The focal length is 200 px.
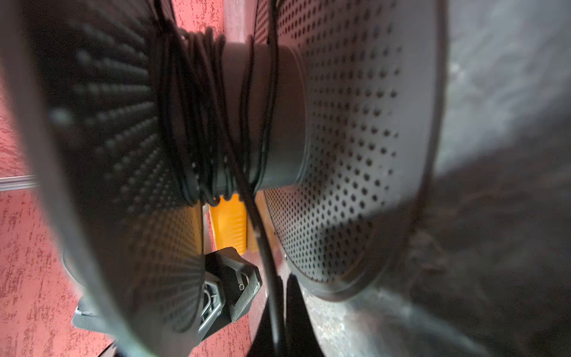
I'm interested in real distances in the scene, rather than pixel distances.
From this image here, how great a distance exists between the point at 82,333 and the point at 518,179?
101.6 centimetres

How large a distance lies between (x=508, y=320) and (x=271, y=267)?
0.200ft

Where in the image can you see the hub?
[287,117]

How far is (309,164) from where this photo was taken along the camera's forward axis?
97 mm

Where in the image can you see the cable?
(261, 238)

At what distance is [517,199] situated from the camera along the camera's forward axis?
0.101ft

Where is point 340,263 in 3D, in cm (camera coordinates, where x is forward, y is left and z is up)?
(8.0, -2.3, -3.4)

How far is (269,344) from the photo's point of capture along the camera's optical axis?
0.061m

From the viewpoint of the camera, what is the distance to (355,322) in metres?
0.077

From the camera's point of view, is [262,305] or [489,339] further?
[262,305]

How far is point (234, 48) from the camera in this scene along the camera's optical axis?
0.087m

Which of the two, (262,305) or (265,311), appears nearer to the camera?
(265,311)

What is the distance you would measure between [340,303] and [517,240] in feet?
0.230

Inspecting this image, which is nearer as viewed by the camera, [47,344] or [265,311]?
[265,311]

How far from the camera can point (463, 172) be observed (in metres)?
0.036

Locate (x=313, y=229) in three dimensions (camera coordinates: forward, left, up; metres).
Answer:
(0.101, -0.016, -0.026)

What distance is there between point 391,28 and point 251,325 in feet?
2.271

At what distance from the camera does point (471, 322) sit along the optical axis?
0.039 m

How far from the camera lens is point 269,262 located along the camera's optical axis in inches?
3.02
